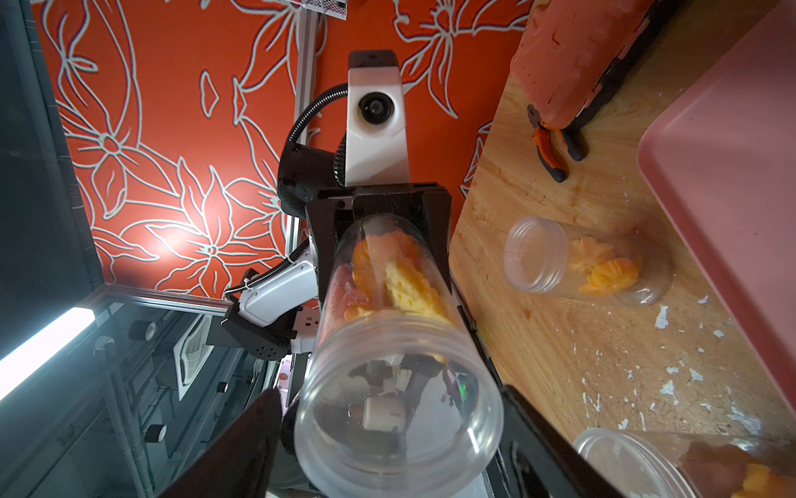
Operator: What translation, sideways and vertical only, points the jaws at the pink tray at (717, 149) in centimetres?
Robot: right by 26.2; up by 5.0
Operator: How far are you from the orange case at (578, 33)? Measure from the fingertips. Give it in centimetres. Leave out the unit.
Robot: 41.6
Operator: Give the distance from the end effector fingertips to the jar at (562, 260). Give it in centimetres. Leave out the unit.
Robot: 19.5
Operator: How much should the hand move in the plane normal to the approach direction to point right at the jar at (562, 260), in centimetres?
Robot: right by 13.9; down by 2.5
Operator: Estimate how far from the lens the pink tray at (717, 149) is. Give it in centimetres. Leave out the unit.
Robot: 22.4
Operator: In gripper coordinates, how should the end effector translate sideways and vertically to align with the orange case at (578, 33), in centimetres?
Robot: right by 21.5; up by 14.5
